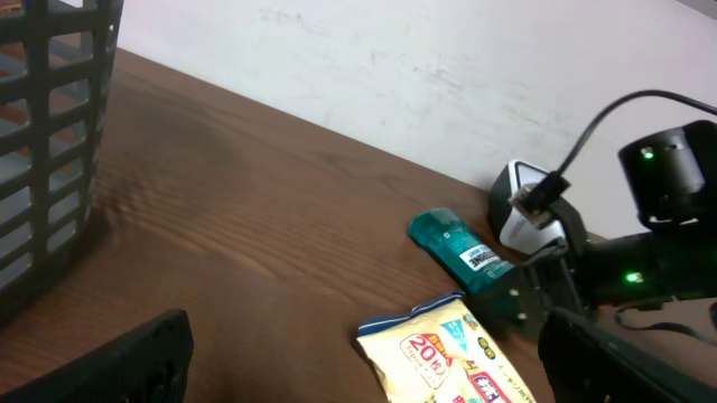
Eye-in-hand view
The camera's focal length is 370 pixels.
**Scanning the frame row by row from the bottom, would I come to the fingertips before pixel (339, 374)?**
No.

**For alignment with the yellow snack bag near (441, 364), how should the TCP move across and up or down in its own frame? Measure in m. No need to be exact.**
Shift 0.06 metres to the right and 0.14 metres down.

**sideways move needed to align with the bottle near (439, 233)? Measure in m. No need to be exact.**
Estimate: 0.09 metres to the right.

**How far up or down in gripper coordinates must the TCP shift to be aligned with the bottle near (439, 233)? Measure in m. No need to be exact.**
The up/down offset of the bottle near (439, 233) from the tool axis, in gripper coordinates, is 0.15 metres down.

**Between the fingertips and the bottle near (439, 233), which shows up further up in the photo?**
The bottle near (439, 233) is further up in the photo.

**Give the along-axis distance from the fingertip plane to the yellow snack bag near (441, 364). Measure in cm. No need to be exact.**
11 centimetres along the approach axis.

